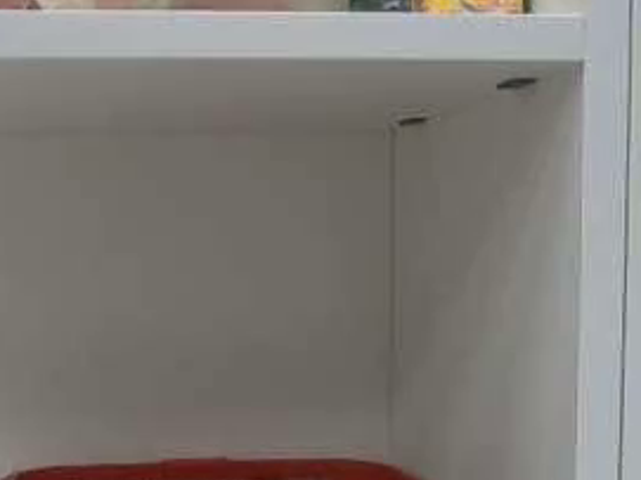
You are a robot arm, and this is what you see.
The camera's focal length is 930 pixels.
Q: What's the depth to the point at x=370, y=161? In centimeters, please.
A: 61.3
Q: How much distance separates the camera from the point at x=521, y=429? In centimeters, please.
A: 43.8
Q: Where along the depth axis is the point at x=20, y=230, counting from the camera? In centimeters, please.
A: 56.0
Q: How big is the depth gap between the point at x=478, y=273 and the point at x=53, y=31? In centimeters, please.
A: 14.8
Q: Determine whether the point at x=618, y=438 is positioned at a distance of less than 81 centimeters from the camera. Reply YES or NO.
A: YES.
